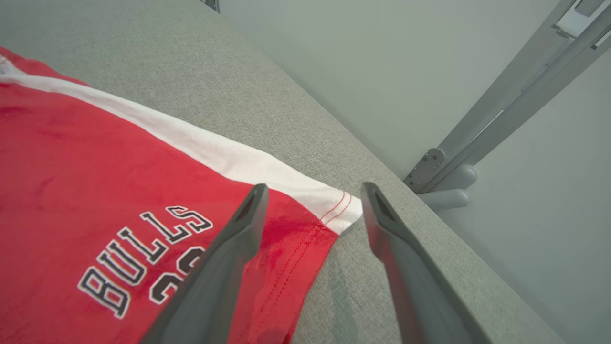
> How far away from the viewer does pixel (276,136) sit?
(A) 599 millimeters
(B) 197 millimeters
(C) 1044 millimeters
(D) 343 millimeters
(B) 197 millimeters
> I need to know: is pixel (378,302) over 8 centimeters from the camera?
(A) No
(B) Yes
(B) Yes
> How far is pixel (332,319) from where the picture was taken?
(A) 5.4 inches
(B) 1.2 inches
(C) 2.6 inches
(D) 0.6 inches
(A) 5.4 inches
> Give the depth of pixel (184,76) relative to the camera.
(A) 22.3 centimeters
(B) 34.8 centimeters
(A) 22.3 centimeters
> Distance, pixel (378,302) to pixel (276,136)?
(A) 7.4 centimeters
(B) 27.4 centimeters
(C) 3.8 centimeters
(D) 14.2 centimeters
(D) 14.2 centimeters
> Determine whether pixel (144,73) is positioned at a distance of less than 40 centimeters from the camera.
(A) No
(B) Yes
(B) Yes
